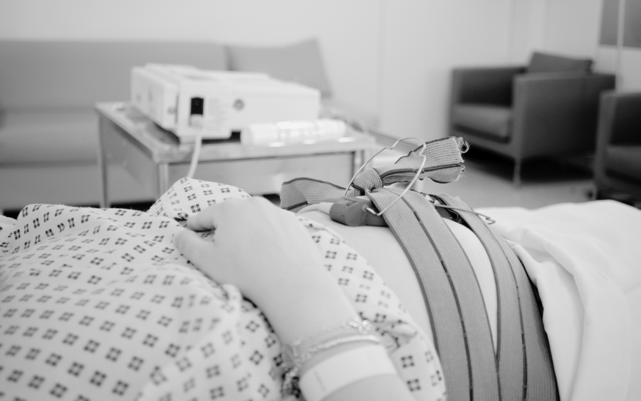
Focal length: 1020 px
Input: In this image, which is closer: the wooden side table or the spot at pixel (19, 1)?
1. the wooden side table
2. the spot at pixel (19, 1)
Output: 1.
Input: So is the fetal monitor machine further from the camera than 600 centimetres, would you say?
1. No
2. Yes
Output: 1.
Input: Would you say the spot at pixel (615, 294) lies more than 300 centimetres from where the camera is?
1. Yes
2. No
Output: 2.
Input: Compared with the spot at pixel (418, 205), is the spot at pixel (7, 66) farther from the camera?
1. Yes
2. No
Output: 1.
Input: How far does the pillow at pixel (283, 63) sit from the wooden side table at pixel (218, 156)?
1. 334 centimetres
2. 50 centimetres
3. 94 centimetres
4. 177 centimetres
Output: 4.
